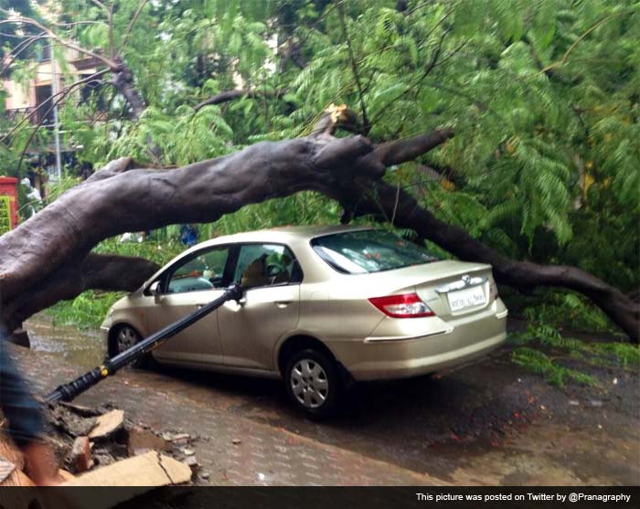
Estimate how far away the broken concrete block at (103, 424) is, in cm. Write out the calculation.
Endpoints: (87, 435), (124, 414)
Actual span ≈ 31.0 cm
Span in the image = √((124 − 87)² + (435 − 414)²) = 43 px
Focal length ≈ 710 px
Distance from the camera = focal length × actual span ÷ span in the image = 710 × 31.0 ÷ 43 = 511.9 cm
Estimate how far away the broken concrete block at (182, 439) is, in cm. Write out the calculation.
Endpoints: (172, 438), (190, 438)
Actual span ≈ 13.8 cm
Span in the image = 190 − 172 = 18 px
Distance from the camera = focal length × actual span ÷ span in the image = 710 × 13.8 ÷ 18 = 544.3 cm
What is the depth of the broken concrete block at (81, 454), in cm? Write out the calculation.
Endpoints: (79, 436), (81, 472)
Actual span ≈ 22.5 cm
Span in the image = √((81 − 79)² + (472 − 436)²) = 36 px
Distance from the camera = focal length × actual span ÷ span in the image = 710 × 22.5 ÷ 36 = 443.8 cm
